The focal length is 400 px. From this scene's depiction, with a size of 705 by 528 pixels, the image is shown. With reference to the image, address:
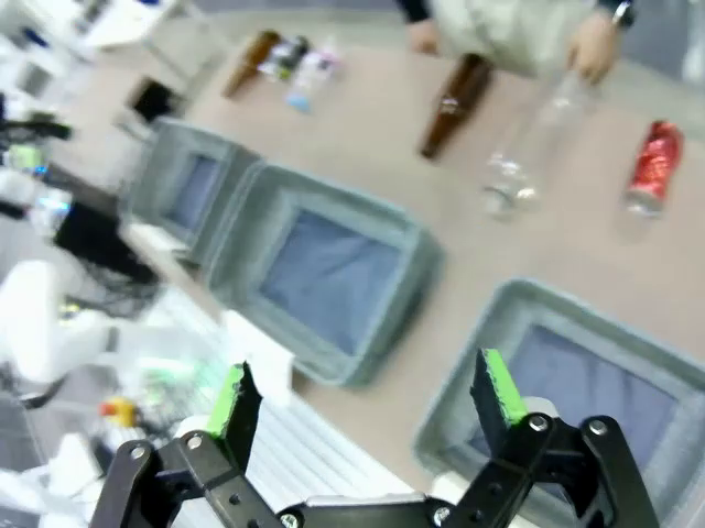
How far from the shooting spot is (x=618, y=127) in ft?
1.502

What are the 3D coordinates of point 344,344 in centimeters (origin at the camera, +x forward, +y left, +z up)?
(54.0, 1.2, -10.0)

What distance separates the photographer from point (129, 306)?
1.897 metres

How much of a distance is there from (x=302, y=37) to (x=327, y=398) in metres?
0.702

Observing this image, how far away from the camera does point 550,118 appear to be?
1.656 ft

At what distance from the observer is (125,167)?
216.6cm

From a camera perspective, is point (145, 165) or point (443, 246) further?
point (145, 165)

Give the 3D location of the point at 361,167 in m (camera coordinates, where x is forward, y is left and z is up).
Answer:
(0.621, -0.014, 0.164)

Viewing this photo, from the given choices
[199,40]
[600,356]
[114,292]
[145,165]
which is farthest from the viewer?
[199,40]

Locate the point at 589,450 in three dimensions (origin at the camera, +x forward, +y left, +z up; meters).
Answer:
(0.083, -0.060, -0.046)

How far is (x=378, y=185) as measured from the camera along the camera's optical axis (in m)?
0.599

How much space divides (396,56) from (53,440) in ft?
11.231

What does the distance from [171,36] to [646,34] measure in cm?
373.2

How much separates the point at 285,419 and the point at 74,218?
135.7 centimetres

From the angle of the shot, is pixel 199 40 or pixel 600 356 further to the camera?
pixel 199 40

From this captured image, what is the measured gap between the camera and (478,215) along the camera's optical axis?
0.516 m

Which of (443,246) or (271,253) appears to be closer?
(443,246)

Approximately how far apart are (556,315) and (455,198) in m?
0.215

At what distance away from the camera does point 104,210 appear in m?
1.549

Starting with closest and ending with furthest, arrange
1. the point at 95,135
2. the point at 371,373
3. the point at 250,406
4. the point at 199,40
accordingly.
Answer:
the point at 250,406 < the point at 371,373 < the point at 95,135 < the point at 199,40

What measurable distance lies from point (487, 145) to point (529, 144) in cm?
6.2

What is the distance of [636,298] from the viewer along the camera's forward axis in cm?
39.5

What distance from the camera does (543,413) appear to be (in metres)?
0.101
